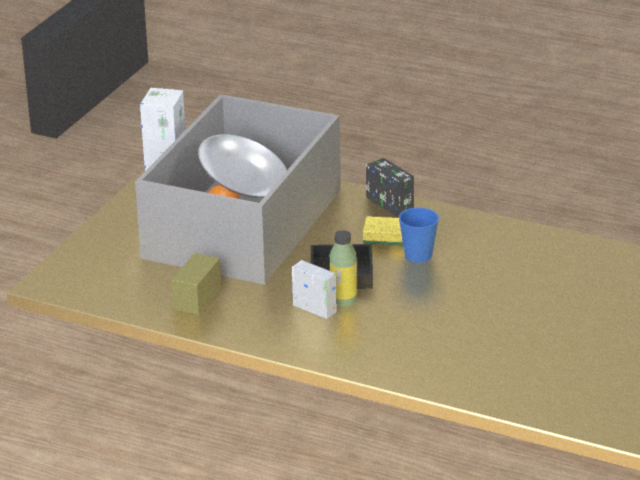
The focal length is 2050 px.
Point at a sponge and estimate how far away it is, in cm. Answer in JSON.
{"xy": [382, 231], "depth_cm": 394.9}
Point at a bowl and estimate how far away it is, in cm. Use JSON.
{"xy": [241, 165], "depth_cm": 402.5}
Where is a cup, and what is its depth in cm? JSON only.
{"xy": [418, 233], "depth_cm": 385.8}
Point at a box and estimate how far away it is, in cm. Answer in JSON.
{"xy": [389, 186], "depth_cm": 403.2}
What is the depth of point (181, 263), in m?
3.90
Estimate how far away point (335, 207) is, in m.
4.08
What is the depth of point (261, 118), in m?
4.12
